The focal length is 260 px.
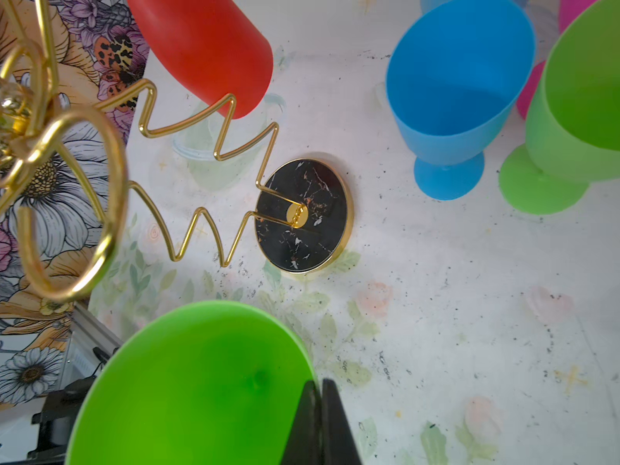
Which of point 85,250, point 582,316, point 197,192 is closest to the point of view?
point 582,316

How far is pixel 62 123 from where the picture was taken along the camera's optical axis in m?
0.08

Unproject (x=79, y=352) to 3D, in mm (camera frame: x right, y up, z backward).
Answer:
(-552, -271, -633)

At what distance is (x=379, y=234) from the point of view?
0.34 metres

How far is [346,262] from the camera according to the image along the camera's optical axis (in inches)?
13.84

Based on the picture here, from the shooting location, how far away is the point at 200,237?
1.612 feet

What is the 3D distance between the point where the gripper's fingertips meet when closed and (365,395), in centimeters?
27.5

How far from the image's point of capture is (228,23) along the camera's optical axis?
21.7cm

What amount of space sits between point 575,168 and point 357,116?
0.26 metres

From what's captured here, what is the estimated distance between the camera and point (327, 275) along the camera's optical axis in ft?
1.19

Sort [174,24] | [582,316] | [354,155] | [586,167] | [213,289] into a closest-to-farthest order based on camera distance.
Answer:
[586,167] → [174,24] → [582,316] → [354,155] → [213,289]

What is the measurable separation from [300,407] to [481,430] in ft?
0.98

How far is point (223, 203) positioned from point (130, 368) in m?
0.39

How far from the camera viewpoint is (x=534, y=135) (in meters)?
0.16

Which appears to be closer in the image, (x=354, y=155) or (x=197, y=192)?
(x=354, y=155)

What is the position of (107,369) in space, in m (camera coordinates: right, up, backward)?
(-0.071, -0.045, -0.092)

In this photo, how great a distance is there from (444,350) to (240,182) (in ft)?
1.26

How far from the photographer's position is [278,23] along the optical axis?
45.8cm

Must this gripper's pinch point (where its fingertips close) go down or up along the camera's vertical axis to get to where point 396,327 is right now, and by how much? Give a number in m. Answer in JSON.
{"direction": "down", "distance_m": 0.055}

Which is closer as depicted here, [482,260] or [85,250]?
[482,260]

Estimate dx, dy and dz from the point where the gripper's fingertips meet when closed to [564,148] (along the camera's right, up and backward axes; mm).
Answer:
(140, 99, -50)

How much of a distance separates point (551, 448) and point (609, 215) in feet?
0.71

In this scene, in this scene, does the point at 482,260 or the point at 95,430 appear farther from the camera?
the point at 482,260

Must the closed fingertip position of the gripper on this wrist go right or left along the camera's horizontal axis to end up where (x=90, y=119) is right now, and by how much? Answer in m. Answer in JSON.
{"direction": "left", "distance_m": 0.060}

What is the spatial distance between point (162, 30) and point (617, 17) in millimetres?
280

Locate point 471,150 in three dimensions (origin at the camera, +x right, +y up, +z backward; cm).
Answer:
(11.2, 5.3, -17.8)

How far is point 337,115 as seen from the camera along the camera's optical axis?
1.261ft
